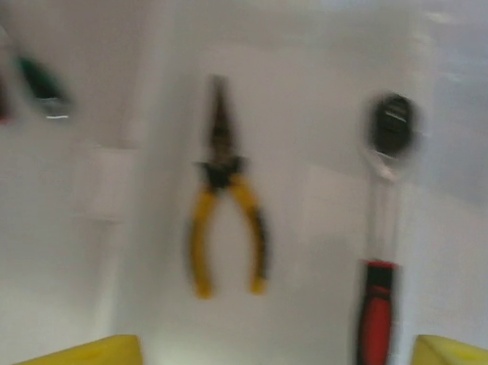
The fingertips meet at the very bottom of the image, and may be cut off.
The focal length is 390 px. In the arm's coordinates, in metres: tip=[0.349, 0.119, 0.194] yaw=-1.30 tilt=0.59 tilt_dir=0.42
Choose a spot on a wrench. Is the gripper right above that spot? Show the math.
Wrench: pixel (376, 315)
Where the gripper would land: (299, 294)
Gap right in the image ≈ 0.039 m
Gap up in the image ≈ -0.001 m
Image right, in the arm's axes = (cos(yaw), sin(yaw)) = (cos(-1.30), sin(-1.30)) = (0.267, -0.964)
Image up, in the arm's axes = (-sin(yaw), cos(yaw)) = (0.964, 0.267)
Move = gap right · image right + gap up · image up = 0.039 · (0.267, -0.964) + (-0.001) · (0.964, 0.267) = (0.009, -0.038) m
Target = tip + move = (0.349, 0.119) + (0.009, -0.038) = (0.358, 0.081) m
Length of the move = √(0.009² + (-0.038)²) = 0.039 m
Lined up (within 0.02 m)? 0.039 ≥ 0.02, so no
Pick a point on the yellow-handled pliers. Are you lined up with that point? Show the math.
Yellow-handled pliers: pixel (221, 172)
Where the gripper would land: (299, 294)
Gap right in the image ≈ -0.055 m
Gap up in the image ≈ 0.085 m
Image right, in the arm's axes = (cos(yaw), sin(yaw)) = (cos(-1.30), sin(-1.30)) = (0.267, -0.964)
Image up, in the arm's axes = (-sin(yaw), cos(yaw)) = (0.964, 0.267)
Move = gap right · image right + gap up · image up = -0.055 · (0.267, -0.964) + 0.085 · (0.964, 0.267) = (0.067, 0.076) m
Target = tip + move = (0.349, 0.119) + (0.067, 0.076) = (0.416, 0.195) m
Length of the move = √(0.067² + 0.076²) = 0.101 m
Lined up (within 0.02 m)? 0.101 ≥ 0.02, so no
